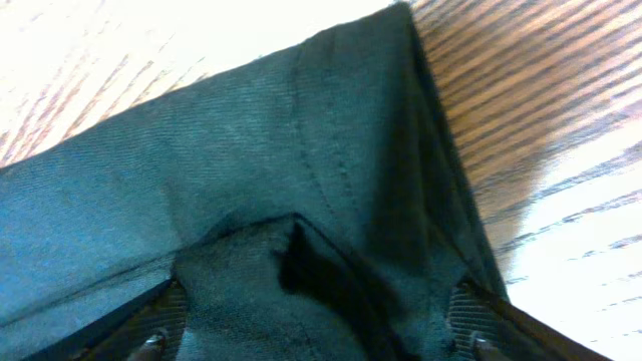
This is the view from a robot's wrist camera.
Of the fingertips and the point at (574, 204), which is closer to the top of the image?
The point at (574, 204).
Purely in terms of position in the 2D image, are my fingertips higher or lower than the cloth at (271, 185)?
Lower.
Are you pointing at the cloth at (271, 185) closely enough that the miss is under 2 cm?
No.
